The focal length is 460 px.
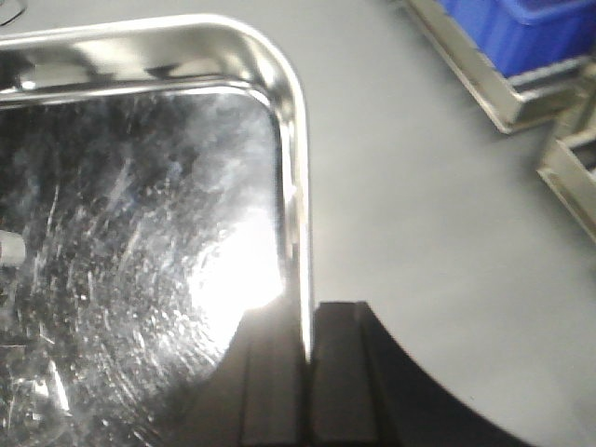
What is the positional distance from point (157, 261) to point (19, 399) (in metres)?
0.06

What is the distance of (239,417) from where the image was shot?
0.08m

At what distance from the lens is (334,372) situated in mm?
90

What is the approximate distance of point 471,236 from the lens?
3.990 feet

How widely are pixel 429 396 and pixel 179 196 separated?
0.11 m

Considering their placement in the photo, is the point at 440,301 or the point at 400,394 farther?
the point at 440,301

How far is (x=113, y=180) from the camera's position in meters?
0.16

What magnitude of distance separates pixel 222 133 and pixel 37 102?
2.95 inches

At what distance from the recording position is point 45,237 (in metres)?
0.16

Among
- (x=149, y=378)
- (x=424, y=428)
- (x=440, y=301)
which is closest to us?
(x=424, y=428)

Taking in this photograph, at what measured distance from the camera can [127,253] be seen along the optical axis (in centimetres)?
15.7

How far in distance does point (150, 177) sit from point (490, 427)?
0.430 ft

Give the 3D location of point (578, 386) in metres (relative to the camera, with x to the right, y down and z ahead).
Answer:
(0.648, 0.411, 1.067)

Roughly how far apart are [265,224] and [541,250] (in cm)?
120.7

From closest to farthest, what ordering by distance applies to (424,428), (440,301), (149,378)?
(424,428), (149,378), (440,301)

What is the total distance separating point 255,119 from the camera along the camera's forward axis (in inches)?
6.48

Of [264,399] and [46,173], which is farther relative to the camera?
[46,173]

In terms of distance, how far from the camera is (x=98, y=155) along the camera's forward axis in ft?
0.54

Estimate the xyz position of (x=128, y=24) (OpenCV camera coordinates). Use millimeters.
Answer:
(-66, -72, 181)

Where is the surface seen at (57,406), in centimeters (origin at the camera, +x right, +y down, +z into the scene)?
(-7.8, 6.4, 15.0)

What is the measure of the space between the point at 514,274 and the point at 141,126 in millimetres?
1181

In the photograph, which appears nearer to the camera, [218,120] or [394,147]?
[218,120]

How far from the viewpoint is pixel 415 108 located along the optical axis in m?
1.32
